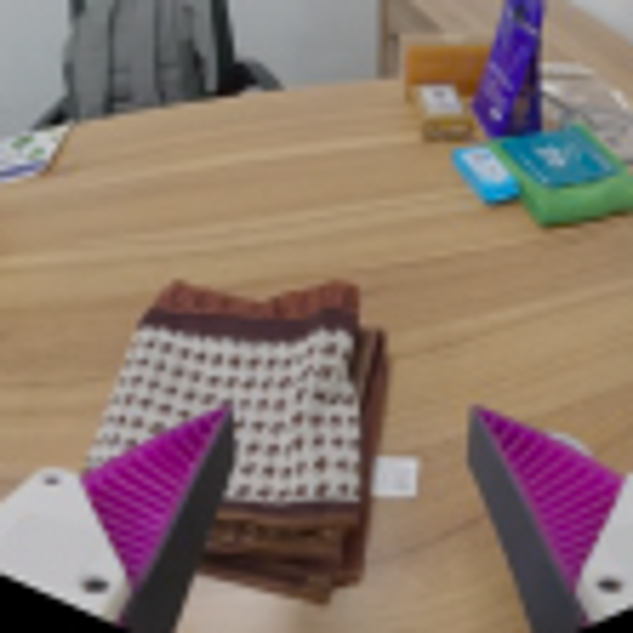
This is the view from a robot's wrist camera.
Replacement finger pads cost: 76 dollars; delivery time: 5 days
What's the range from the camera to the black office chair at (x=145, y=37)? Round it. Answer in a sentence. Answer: The z-distance from the camera to the black office chair at (x=145, y=37) is 93 centimeters.
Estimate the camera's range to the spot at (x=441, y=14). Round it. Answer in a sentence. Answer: In camera coordinates, the spot at (x=441, y=14) has a depth of 92 centimeters.
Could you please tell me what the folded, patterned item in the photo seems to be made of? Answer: Fabric
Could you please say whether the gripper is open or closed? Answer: It is open
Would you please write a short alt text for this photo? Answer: A gripper with magenta fingers is poised over a folded brown and white patterned cloth on a wood-look table.
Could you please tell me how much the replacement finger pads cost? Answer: 76 dollars
